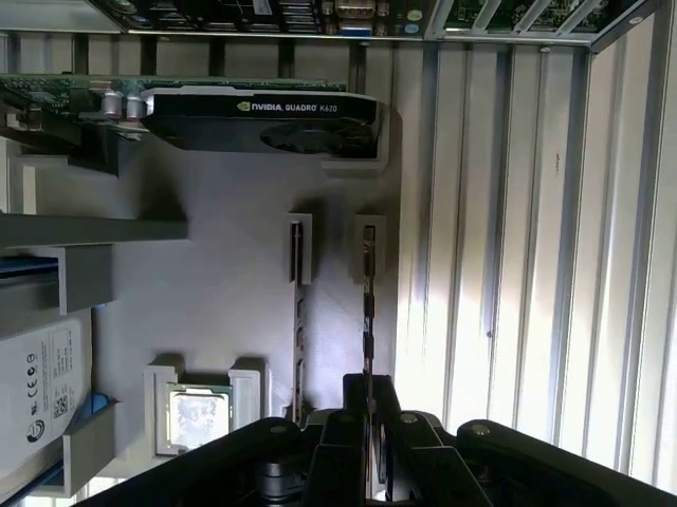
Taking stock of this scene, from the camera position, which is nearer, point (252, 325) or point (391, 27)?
point (391, 27)

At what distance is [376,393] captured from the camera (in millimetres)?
144

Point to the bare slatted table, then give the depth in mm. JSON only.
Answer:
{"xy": [529, 265], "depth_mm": 229}

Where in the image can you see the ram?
[369,306]

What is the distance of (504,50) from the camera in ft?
0.720

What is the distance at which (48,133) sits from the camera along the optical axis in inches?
7.23

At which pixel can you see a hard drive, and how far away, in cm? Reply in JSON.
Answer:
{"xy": [37, 386], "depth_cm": 19.6}

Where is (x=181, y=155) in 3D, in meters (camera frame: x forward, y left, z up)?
(0.226, 0.086, 0.056)

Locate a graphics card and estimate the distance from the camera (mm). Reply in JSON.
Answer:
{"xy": [266, 111], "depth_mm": 151}

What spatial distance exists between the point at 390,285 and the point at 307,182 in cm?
7.2

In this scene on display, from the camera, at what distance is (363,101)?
0.152 metres

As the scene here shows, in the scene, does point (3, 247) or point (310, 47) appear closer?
point (3, 247)

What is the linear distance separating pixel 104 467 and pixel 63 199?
15.2 cm

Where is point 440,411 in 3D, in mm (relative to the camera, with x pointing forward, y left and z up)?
(237, -58, -87)

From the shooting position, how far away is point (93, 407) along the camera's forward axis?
0.236m

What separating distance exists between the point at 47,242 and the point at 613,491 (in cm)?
15.9

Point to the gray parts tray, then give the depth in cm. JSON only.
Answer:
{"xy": [213, 286], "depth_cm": 23.1}

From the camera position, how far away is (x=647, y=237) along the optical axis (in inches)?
8.89

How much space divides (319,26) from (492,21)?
0.268 feet

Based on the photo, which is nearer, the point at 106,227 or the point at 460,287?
the point at 106,227

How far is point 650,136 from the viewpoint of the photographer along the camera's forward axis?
8.71 inches

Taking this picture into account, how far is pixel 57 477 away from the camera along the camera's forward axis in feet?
0.687

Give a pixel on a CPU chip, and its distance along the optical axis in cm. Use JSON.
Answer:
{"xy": [198, 415], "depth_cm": 22.6}
